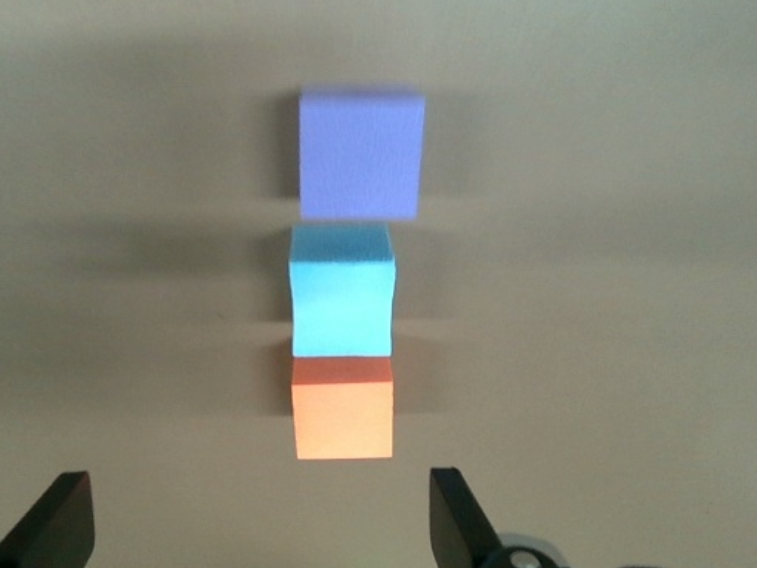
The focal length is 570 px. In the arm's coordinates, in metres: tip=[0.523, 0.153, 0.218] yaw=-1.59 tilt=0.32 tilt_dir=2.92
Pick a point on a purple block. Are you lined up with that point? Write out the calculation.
Purple block: pixel (360, 135)
Going straight down, the gripper lands at: (300, 218)
Gap right in the image ≈ 0.034 m
Gap up in the image ≈ 0.065 m
Image right, in the arm's axes = (cos(yaw), sin(yaw)) = (cos(-1.59), sin(-1.59)) = (-0.019, -1.000)
Image up, in the arm's axes = (-sin(yaw), cos(yaw)) = (1.000, -0.019)
Move = gap right × image right + gap up × image up = 0.034 × (-0.019, -1.000) + 0.065 × (1.000, -0.019) = (0.064, -0.035) m
Goal = tip + move = (0.523, 0.153) + (0.064, -0.035) = (0.587, 0.118) m
Distance to move = √(0.064² + (-0.035)²) = 0.073 m
Lined up (within 0.02 m)? 0.073 ≥ 0.02, so no
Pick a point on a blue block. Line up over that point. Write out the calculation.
Blue block: pixel (343, 271)
Going straight down, the gripper lands at: (300, 218)
Gap right in the image ≈ 0.027 m
Gap up in the image ≈ -0.010 m
Image right, in the arm's axes = (cos(yaw), sin(yaw)) = (cos(-1.59), sin(-1.59)) = (-0.019, -1.000)
Image up, in the arm's axes = (-sin(yaw), cos(yaw)) = (1.000, -0.019)
Move = gap right × image right + gap up × image up = 0.027 × (-0.019, -1.000) + (-0.010) × (1.000, -0.019) = (-0.011, -0.027) m
Goal = tip + move = (0.523, 0.153) + (-0.011, -0.027) = (0.512, 0.126) m
Distance to move = √((-0.011)² + (-0.027)²) = 0.029 m
Lined up before moving (within 0.02 m)? 0.029 ≥ 0.02, so no
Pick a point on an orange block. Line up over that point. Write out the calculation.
Orange block: pixel (343, 394)
Going straight down, the gripper lands at: (300, 218)
Gap right in the image ≈ 0.029 m
Gap up in the image ≈ -0.095 m
Image right, in the arm's axes = (cos(yaw), sin(yaw)) = (cos(-1.59), sin(-1.59)) = (-0.019, -1.000)
Image up, in the arm's axes = (-sin(yaw), cos(yaw)) = (1.000, -0.019)
Move = gap right × image right + gap up × image up = 0.029 × (-0.019, -1.000) + (-0.095) × (1.000, -0.019) = (-0.096, -0.027) m
Goal = tip + move = (0.523, 0.153) + (-0.096, -0.027) = (0.427, 0.126) m
Distance to move = √((-0.096)² + (-0.027)²) = 0.100 m
Lined up before moving (within 0.02 m)? 0.100 ≥ 0.02, so no
